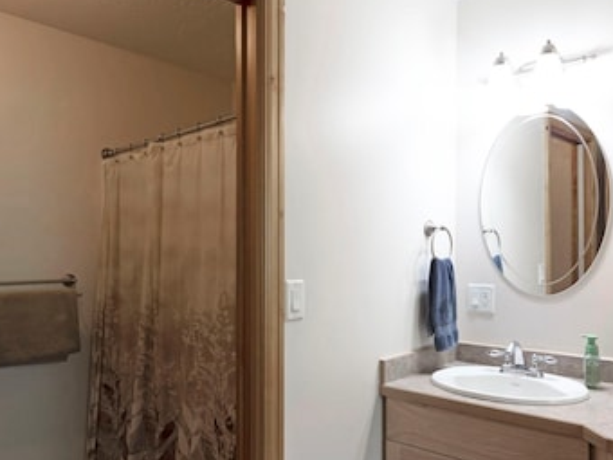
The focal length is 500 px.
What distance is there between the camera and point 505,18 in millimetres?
2204

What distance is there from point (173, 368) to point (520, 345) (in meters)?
1.51

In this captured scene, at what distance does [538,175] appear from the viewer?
2083mm

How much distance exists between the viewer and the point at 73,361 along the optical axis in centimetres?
270

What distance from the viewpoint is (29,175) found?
8.47 ft

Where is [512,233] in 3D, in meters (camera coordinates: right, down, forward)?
(0.89, 0.02, 2.13)

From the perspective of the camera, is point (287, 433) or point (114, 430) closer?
point (287, 433)

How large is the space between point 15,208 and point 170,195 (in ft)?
2.75

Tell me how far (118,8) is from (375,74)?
132 centimetres

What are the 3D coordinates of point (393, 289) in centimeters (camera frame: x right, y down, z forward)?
(35, 24, 198)

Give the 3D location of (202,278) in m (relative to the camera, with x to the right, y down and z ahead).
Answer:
(-0.44, 0.21, 2.15)

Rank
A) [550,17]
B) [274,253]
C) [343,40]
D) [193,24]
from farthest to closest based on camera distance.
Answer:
[193,24]
[550,17]
[343,40]
[274,253]

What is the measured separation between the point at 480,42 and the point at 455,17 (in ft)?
0.61

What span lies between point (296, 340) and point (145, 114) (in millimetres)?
1986

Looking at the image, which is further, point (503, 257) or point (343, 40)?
point (503, 257)

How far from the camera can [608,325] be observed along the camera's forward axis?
188cm

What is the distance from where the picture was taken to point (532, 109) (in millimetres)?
2101

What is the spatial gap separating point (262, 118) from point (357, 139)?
0.46 meters

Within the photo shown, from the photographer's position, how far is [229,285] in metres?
2.02

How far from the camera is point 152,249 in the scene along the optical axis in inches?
96.0

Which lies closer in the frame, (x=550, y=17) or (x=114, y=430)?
(x=550, y=17)

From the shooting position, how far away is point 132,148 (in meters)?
2.59

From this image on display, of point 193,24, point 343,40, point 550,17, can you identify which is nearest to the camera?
point 343,40
